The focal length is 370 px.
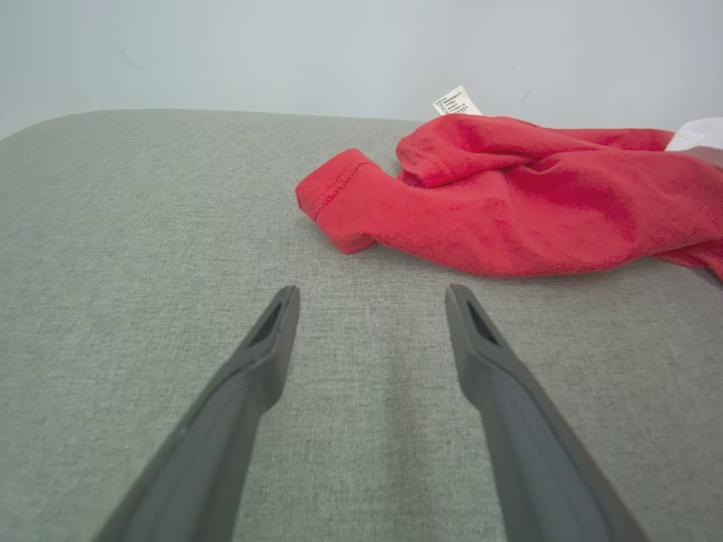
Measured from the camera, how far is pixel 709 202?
0.585 feet

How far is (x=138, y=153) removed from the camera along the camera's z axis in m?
0.272

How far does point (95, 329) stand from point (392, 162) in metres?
0.206

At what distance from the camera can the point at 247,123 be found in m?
0.331

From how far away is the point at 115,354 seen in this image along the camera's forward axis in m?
0.146

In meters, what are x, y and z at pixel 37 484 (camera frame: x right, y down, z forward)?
(-0.108, 0.071, 0.113)

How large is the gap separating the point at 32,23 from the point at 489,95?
0.619 m

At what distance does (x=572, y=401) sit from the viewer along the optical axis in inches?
5.61

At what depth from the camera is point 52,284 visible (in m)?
0.170

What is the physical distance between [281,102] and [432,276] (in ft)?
1.470

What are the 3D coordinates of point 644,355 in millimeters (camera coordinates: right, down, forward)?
(130, 39, 159)

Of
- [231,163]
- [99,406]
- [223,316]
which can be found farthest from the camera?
[231,163]

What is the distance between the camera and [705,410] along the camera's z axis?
0.466 ft

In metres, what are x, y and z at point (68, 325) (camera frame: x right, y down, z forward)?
(-0.126, 0.023, 0.154)

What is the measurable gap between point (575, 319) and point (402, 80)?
456mm

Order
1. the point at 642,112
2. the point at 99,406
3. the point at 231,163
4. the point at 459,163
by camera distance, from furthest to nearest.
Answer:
the point at 642,112 → the point at 231,163 → the point at 459,163 → the point at 99,406

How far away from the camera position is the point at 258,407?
7.9cm

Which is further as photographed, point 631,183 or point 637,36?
point 637,36

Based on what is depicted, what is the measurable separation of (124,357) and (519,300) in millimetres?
177

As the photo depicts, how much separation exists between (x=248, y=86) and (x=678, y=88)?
0.638 meters

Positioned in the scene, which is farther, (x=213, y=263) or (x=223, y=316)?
(x=213, y=263)

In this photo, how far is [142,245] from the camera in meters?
0.191
